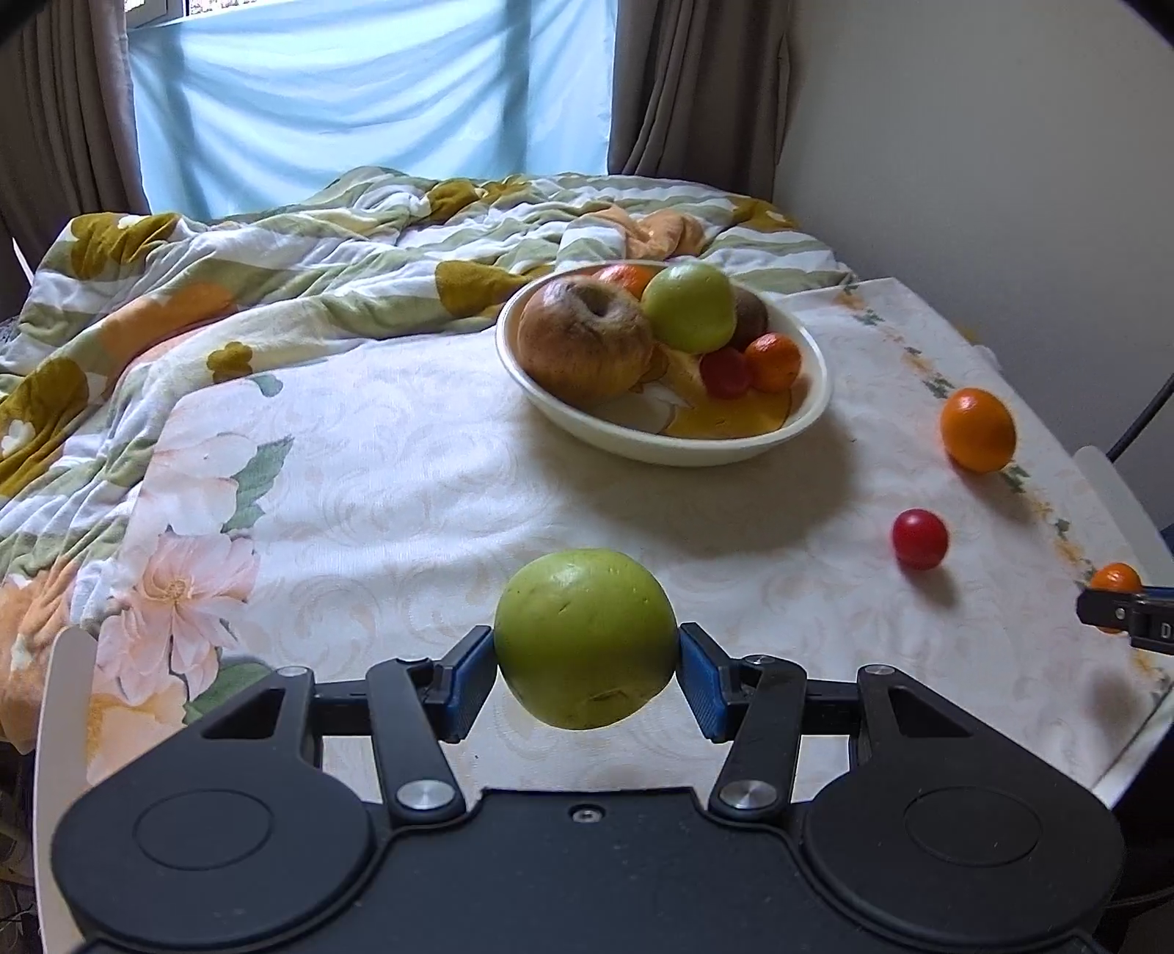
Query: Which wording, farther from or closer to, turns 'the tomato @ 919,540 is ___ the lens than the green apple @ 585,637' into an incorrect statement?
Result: closer to
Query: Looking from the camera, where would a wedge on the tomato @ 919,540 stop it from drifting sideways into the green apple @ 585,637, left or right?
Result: left
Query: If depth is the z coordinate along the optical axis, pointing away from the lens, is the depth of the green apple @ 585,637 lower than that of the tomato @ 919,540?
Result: yes
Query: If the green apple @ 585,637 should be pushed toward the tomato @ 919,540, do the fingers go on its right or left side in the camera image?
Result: left
